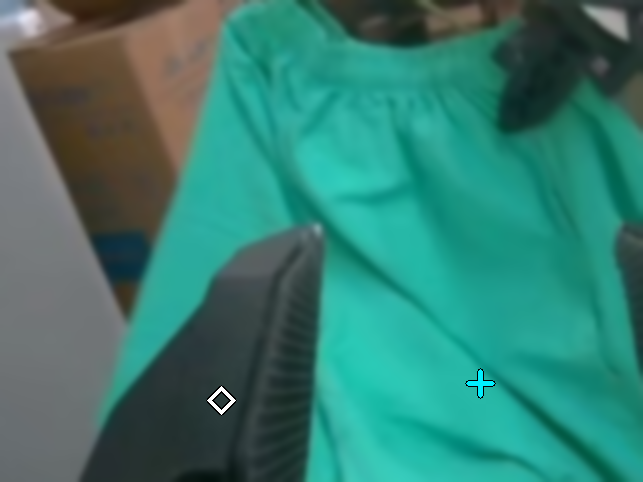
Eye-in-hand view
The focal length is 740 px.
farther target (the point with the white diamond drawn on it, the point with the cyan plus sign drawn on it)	The point with the cyan plus sign drawn on it.
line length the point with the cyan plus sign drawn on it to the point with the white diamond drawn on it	34.4 cm.
